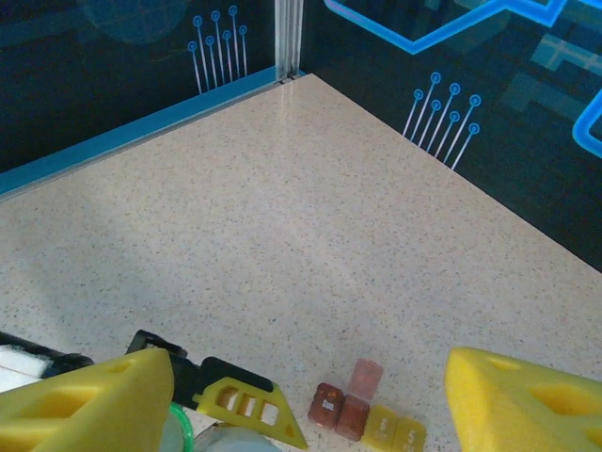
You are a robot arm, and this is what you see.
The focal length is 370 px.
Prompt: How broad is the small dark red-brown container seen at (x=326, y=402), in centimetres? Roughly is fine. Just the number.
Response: 3

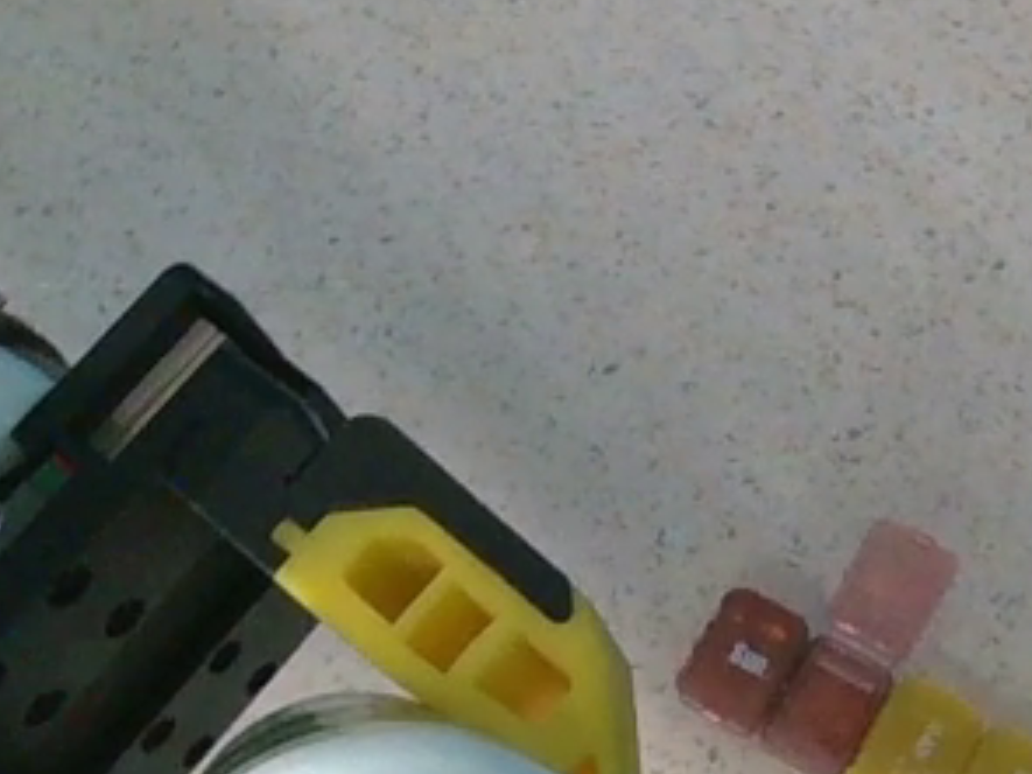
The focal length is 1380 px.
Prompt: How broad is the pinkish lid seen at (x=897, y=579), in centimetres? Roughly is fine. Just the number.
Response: 3

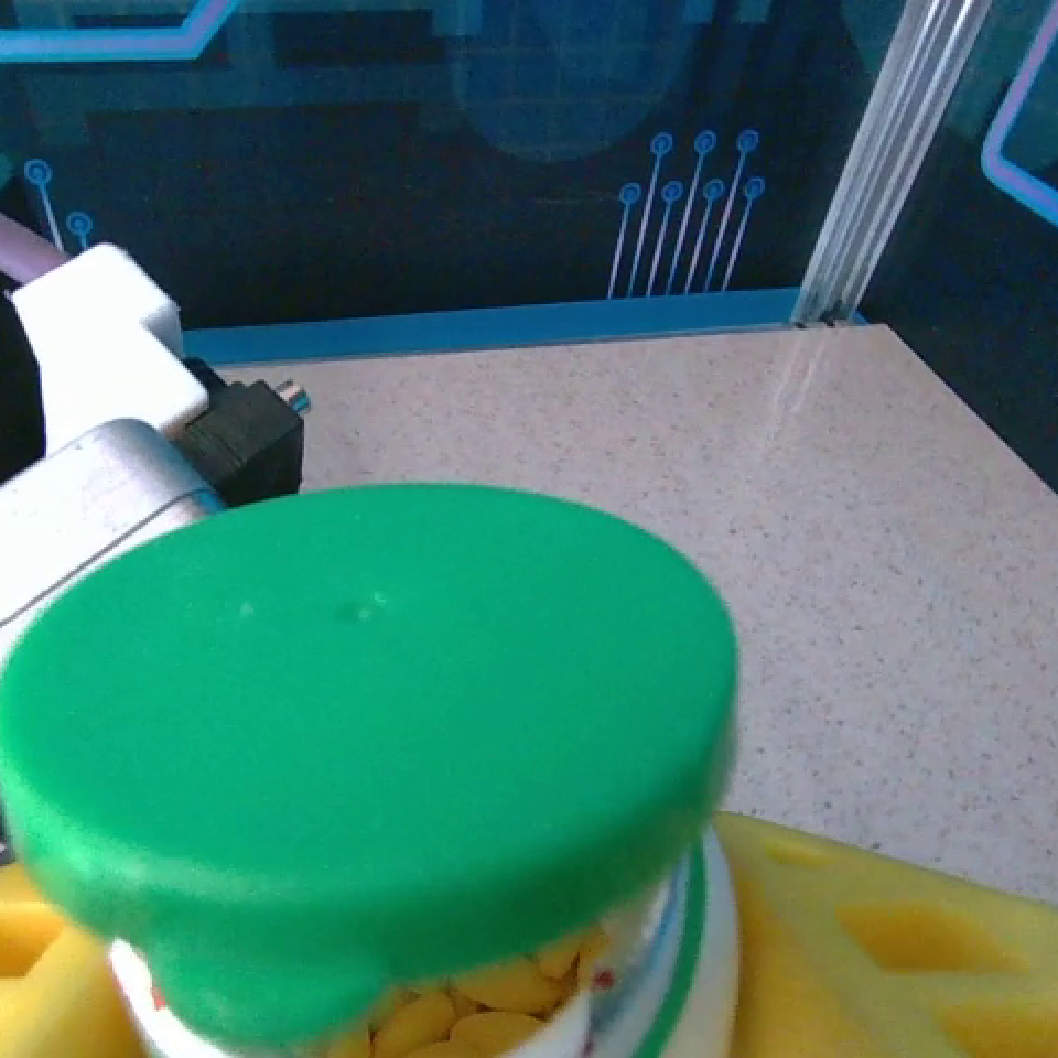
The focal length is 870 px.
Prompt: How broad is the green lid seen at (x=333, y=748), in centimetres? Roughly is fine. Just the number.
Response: 4

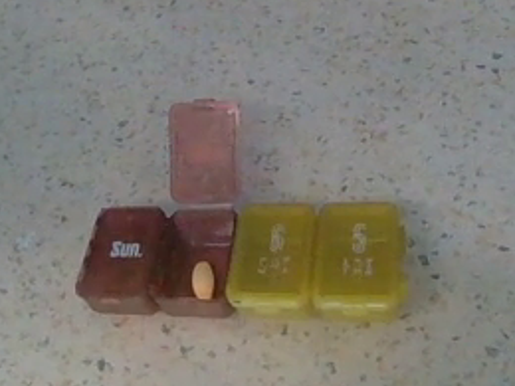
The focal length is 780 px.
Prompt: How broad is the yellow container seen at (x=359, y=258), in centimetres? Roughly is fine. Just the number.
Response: 3

